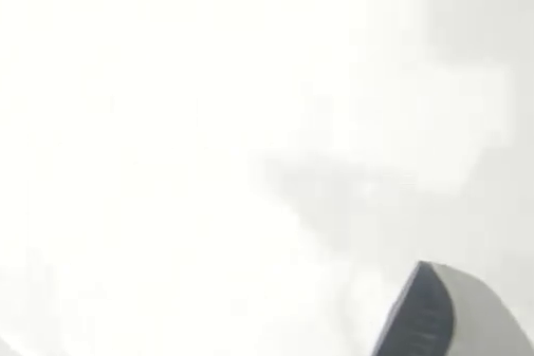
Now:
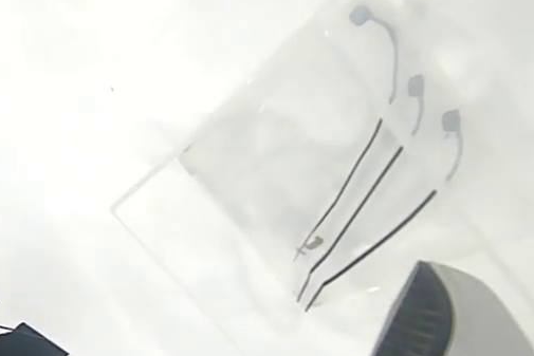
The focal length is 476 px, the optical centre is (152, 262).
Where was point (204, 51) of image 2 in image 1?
[343, 333]
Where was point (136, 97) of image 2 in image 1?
[294, 349]
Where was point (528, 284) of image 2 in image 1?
out of view
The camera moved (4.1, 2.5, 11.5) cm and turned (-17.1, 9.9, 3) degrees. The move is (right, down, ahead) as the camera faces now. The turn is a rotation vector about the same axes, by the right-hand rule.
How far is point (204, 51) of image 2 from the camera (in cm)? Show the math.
Match in image 1: (343, 333)
Lens distortion: small
Corrected for the turn = (343, 333) rotated by (17.1, -9.9, -3) degrees = (252, 182)
Shift in y = 182 - 51 = 131 px
Pixels from centre = 182 - 262 = -80 px
Depth = (focal length · move down - pixels from centre · move ahead) / shift = (476 · 2.5 - (-80) · 11.5) / 131 = (1190 - (-920)) / 131 = 2110 / 131 = 16.1 cm
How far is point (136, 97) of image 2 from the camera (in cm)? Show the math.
Match in image 1: (294, 349)
Lens distortion: small
Corrected for the turn = (294, 349) rotated by (17.1, -9.9, -3) degrees = (207, 200)
Shift in y = 200 - 97 = 103 px
Pixels from centre = 200 - 262 = -62 px
Depth = (focal length · move down - pixels from centre · move ahead) / shift = (476 · 2.5 - (-62) · 11.5) / 103 = (1190 - (-713)) / 103 = 1903 / 103 = 18.5 cm
